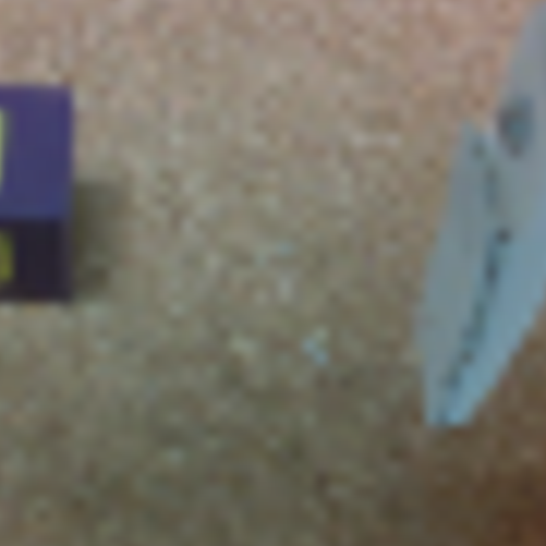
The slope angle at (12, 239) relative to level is 89 deg.
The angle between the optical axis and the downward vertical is 32 deg.
